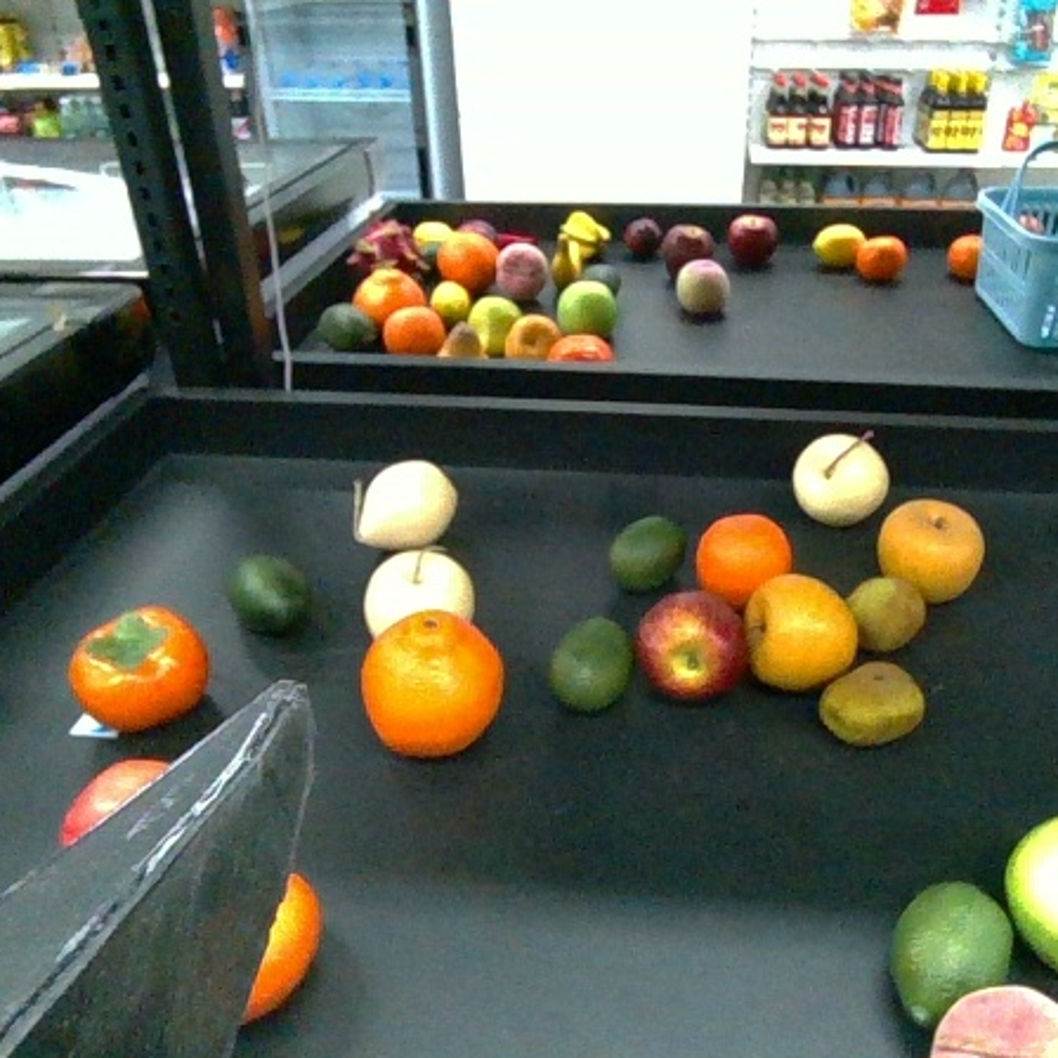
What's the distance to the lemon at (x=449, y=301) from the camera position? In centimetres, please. 153.4 cm.
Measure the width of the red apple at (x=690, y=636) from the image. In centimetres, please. 8.2 cm.
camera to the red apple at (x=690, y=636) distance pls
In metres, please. 0.687 m.
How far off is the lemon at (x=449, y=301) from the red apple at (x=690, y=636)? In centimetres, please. 100.3 cm.
